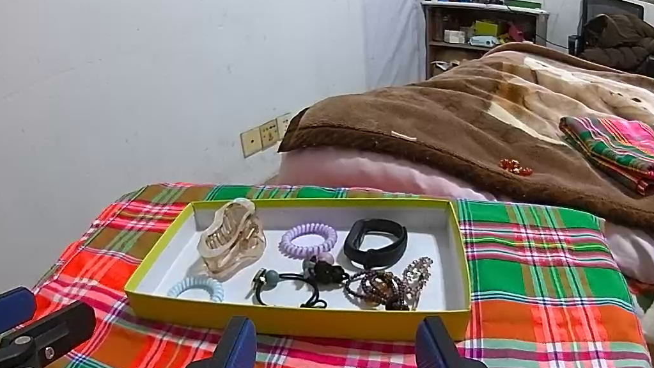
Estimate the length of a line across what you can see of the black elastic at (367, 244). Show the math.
Actual size ≈ 5.5 cm
Endpoints: (344, 244), (406, 244)
Size in the image = 406 − 344 = 62 px
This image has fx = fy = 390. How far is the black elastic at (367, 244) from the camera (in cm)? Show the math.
Depth = focal length × actual size ÷ size in the image = 390 × 5.5 ÷ 62 = 34.6 cm
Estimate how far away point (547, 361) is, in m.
0.241
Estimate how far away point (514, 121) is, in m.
0.695
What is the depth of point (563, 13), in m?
1.918
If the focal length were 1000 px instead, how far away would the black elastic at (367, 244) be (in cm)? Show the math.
Depth = focal length × actual size ÷ size in the image = 1000 × 5.5 ÷ 62 = 88.7 cm
